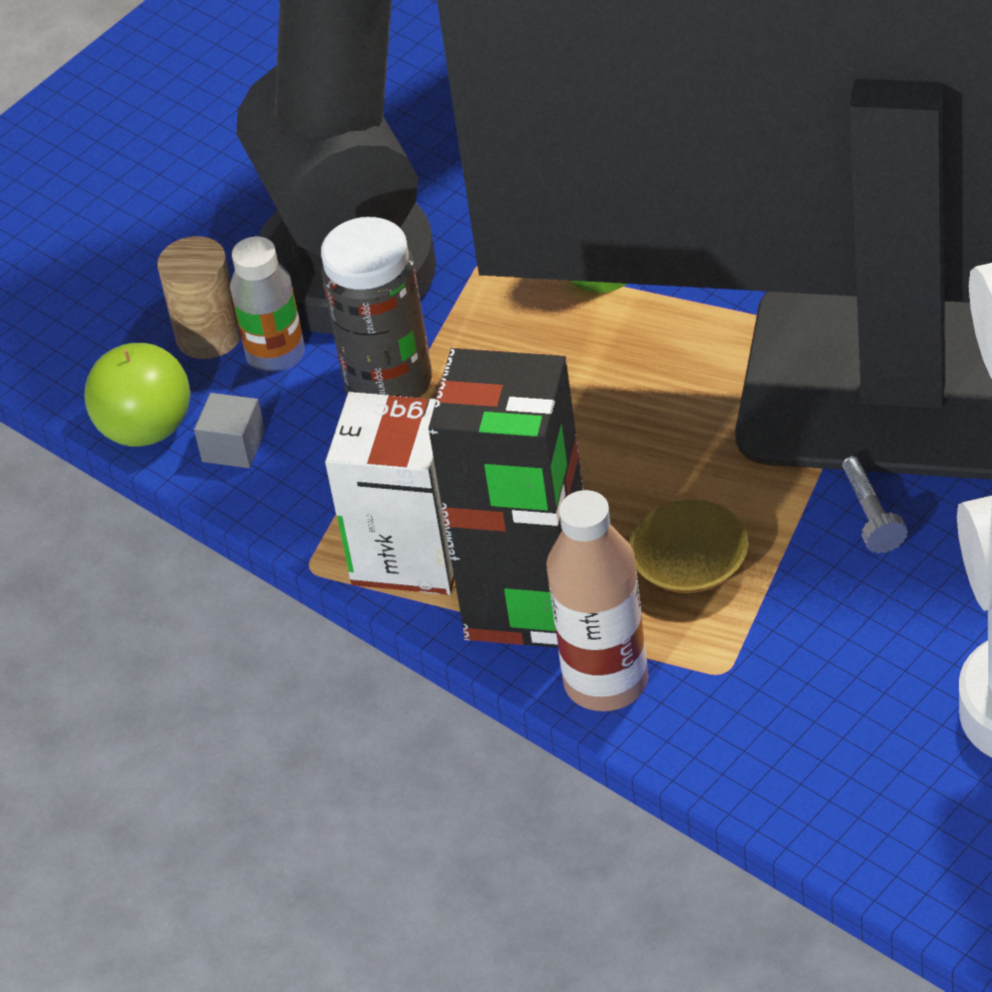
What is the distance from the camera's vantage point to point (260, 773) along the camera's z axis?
3017 millimetres

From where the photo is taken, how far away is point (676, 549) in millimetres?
2282

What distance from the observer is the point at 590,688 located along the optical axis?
2.187 metres

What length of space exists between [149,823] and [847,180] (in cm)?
105.2

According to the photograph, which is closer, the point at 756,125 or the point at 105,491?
the point at 756,125

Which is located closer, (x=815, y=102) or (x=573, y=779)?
(x=815, y=102)

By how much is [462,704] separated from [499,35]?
38.62 inches

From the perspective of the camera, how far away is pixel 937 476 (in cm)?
230.6

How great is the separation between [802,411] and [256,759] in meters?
0.852

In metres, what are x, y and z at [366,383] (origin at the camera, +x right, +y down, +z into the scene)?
(-0.089, -0.078, 2.376)

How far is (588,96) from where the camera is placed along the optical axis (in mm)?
2214

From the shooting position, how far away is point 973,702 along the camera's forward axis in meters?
2.132

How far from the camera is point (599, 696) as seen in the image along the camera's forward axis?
7.190 ft

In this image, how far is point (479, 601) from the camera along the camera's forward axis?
222.0 centimetres

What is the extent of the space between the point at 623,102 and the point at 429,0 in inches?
20.34

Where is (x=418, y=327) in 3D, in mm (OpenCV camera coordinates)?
(-53, -115, 2359)

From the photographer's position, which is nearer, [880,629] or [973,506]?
[973,506]

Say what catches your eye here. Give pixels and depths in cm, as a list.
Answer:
- bowl (688, 546): 228.2 cm
